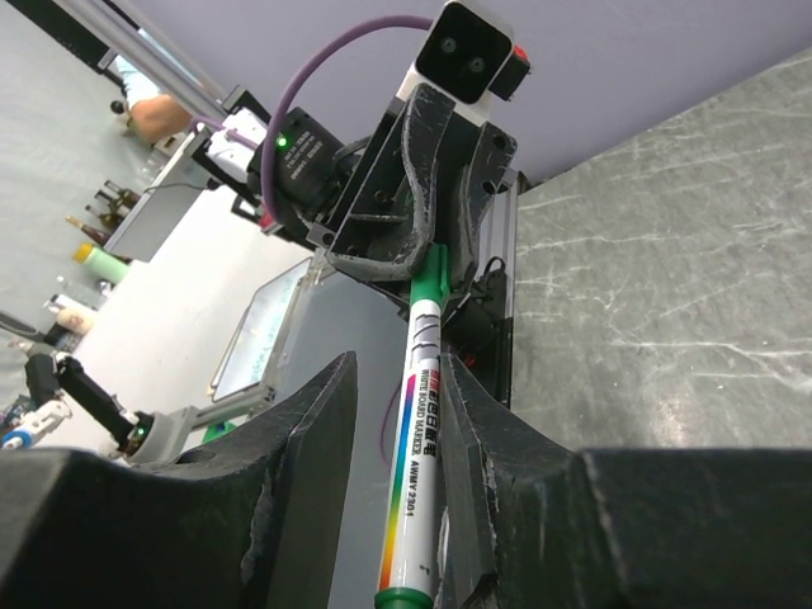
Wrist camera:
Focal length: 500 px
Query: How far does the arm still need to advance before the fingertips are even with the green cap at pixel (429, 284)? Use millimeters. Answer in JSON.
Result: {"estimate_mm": 33}
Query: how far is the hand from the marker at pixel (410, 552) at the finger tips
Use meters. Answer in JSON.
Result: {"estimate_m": 0.064}
